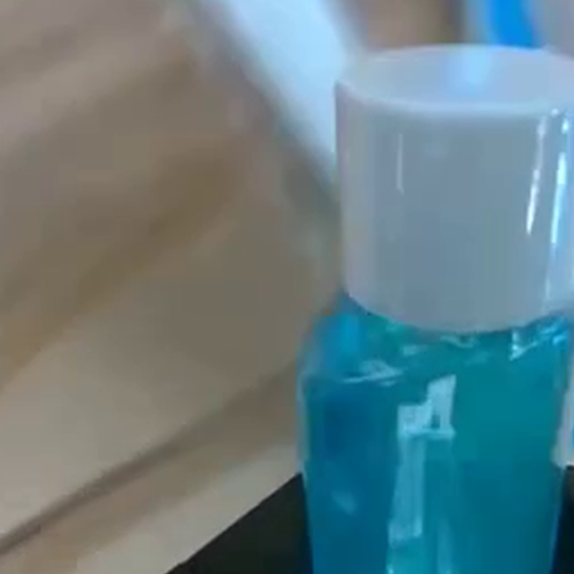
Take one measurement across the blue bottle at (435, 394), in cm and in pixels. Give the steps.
Physical size ~ 3.1 cm
Edges: (300, 376), (568, 413)
Size in pixels = sqrt((568 - 300)**2 + (413 - 376)**2) = 271 px
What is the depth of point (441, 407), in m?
0.076
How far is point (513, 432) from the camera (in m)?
0.080
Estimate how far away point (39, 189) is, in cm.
10.4
